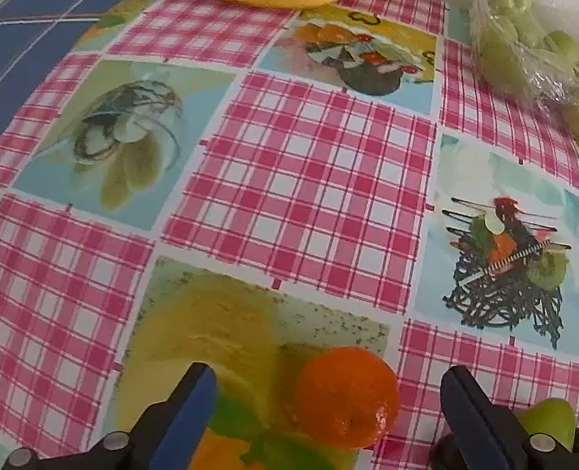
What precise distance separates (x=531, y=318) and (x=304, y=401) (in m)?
0.134

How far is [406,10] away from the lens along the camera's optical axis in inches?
10.92

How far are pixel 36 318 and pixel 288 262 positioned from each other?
0.136 metres

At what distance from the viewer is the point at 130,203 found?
0.588 feet

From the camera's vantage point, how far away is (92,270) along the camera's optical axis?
0.164 meters

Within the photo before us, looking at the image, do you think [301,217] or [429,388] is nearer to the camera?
[429,388]

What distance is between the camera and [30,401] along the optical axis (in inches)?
5.27

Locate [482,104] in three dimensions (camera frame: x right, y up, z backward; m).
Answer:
(0.136, 0.099, -0.224)

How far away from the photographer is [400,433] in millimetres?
139

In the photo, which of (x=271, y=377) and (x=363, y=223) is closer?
(x=271, y=377)

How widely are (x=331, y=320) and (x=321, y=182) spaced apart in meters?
0.072

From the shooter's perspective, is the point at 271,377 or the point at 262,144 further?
the point at 262,144

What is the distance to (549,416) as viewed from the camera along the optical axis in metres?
0.121

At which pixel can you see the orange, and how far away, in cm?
[347, 398], 11.5 cm

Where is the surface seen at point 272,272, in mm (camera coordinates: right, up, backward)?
(-8, -17, -167)

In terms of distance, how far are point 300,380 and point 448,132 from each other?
0.573 ft

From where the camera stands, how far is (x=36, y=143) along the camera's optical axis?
0.646 ft

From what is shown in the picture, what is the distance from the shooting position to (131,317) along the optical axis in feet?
0.510
